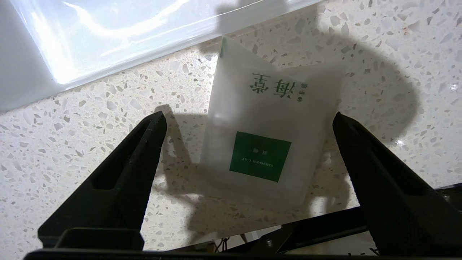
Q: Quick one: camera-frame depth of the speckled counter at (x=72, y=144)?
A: Around 14.5 cm
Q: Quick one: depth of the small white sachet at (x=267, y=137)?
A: Around 12.9 cm
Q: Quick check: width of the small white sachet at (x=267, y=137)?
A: Around 6.8 cm
